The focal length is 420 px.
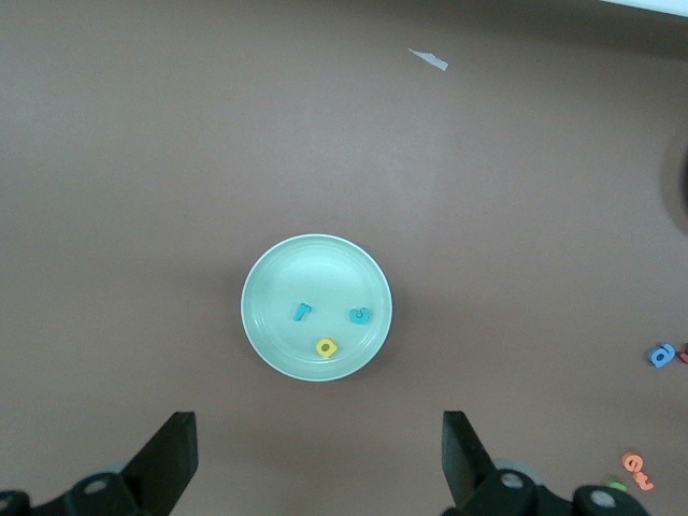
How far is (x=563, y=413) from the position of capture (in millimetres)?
589

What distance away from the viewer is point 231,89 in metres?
0.535

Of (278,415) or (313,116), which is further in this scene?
(278,415)

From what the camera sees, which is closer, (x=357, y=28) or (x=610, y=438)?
(x=357, y=28)

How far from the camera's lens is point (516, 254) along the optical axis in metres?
0.561

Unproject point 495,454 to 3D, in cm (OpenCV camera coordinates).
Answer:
(21.3, 27.6, 59.6)

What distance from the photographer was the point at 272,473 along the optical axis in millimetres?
601

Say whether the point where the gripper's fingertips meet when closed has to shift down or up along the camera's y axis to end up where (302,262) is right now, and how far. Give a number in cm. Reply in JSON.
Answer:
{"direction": "up", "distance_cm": 6.2}

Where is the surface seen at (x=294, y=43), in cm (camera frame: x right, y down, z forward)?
(-6.8, -28.0, 52.9)

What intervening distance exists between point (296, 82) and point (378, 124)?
0.119 meters

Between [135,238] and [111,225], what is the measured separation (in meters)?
0.037

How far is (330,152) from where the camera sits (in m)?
0.546

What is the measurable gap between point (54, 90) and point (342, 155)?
1.257ft

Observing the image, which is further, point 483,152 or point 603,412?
point 603,412

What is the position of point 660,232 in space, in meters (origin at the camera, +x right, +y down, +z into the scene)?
(0.423, -0.040, 0.557)

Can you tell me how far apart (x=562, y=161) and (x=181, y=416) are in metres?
0.560

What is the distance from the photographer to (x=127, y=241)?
56.0 cm

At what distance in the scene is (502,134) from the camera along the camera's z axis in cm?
54.2

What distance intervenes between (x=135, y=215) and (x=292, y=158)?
22.5cm

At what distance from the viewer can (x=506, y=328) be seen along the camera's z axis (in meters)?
0.574

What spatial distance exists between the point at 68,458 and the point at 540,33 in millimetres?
873

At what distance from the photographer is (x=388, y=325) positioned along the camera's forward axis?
1.786 ft

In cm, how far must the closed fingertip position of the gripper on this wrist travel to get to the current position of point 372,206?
41.6

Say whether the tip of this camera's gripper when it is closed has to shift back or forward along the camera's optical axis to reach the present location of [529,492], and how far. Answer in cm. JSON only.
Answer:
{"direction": "back", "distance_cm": 6.5}

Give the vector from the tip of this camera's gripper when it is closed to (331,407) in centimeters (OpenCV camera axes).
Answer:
(-1.2, 14.3, 42.4)
